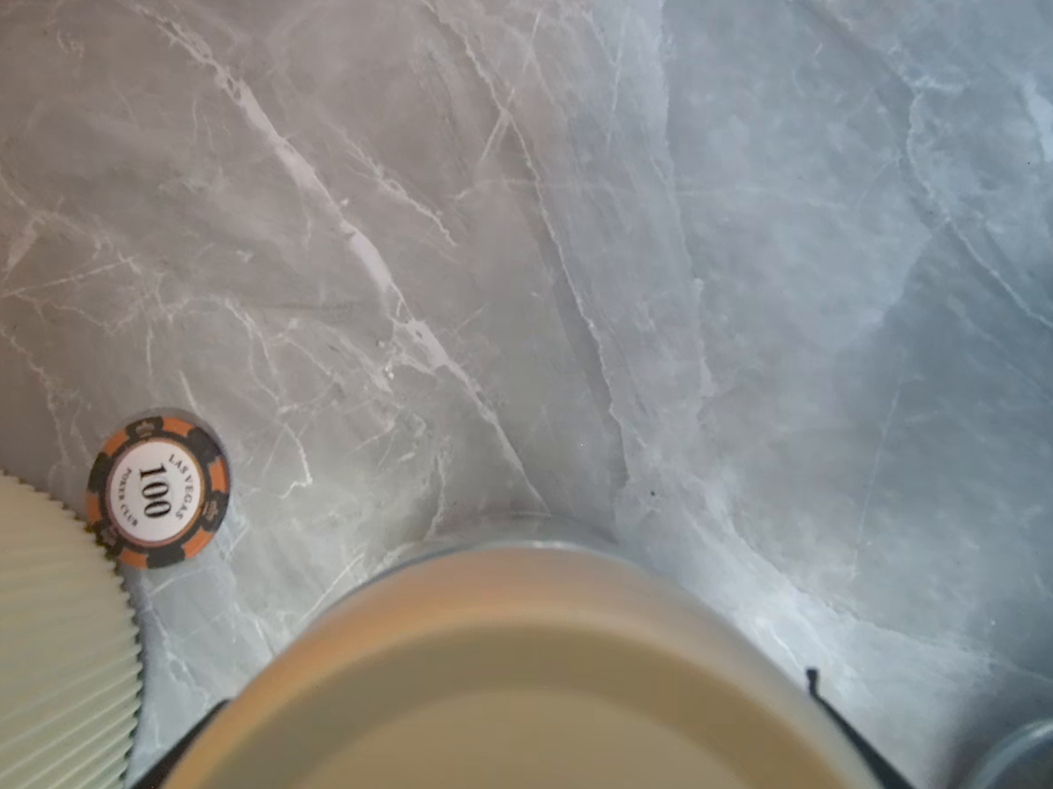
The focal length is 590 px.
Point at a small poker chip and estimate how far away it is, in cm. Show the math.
Location: (159, 488)
Opposite edges: (87, 495), (229, 486)
Size in the image = √((229 - 87)² + (495 - 486)²) = 142 px
Physical size ≈ 4.1 cm
Depth = focal length · physical size / size in the image = 590 · 4.1 / 142 = 17.0 cm
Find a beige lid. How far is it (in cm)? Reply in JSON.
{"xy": [523, 749], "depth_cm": 5.5}
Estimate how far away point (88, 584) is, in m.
0.154
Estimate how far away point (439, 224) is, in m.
0.178
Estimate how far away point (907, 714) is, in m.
0.160
